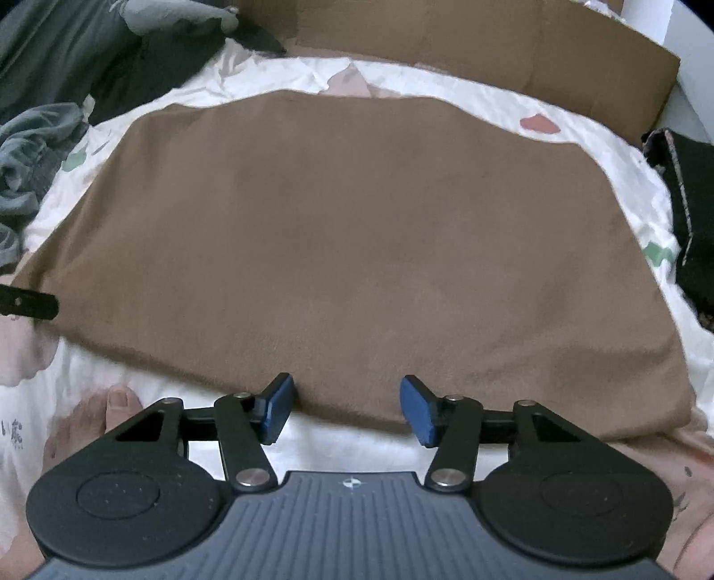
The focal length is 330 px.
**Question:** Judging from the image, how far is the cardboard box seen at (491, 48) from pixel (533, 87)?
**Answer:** 3.8 inches.

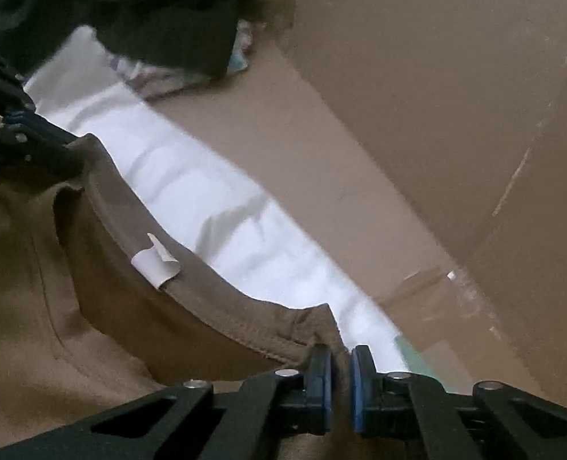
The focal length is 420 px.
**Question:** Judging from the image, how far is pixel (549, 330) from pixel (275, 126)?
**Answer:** 9.6 inches.

